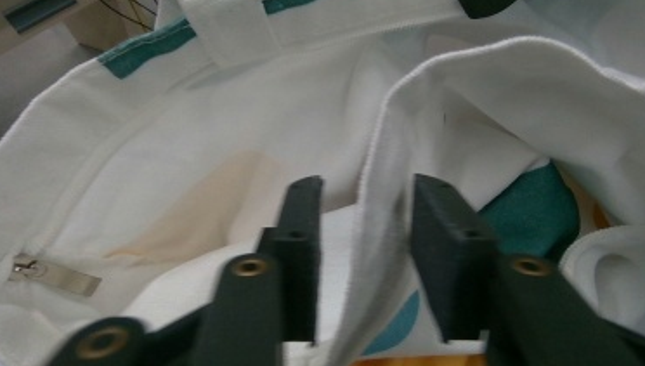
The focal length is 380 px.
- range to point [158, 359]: 6.3cm
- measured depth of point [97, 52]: 171.1cm
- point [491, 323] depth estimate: 7.0cm
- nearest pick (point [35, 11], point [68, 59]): point [35, 11]
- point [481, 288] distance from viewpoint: 7.4cm
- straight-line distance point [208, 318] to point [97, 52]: 202.5cm
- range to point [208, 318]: 5.8cm
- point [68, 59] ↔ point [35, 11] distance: 58.4cm
